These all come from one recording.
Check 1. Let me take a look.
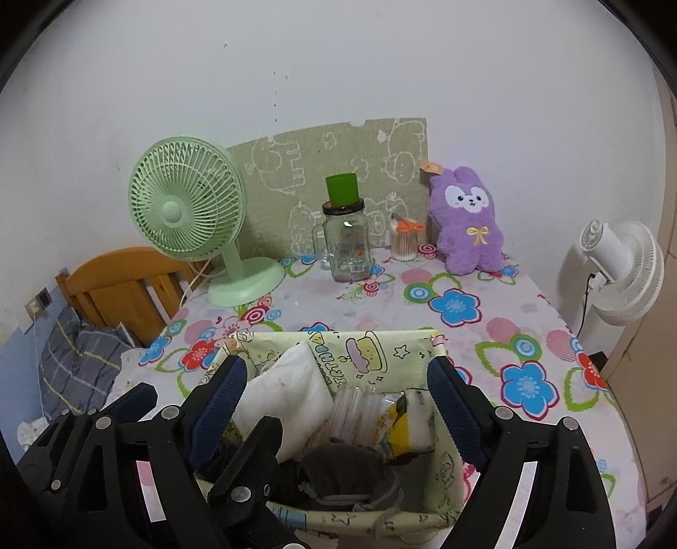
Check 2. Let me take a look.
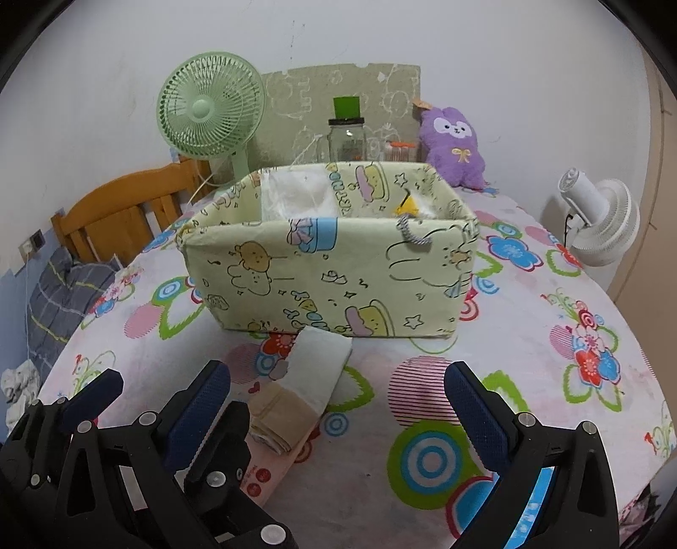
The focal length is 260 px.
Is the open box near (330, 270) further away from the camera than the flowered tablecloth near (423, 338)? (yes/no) No
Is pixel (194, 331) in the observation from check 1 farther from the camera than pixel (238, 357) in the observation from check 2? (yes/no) Yes
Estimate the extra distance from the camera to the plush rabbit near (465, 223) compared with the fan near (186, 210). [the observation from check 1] 3.5 inches
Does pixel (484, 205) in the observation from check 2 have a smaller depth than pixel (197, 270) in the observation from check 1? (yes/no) Yes
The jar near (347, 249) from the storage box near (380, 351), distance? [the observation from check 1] 9.7 inches
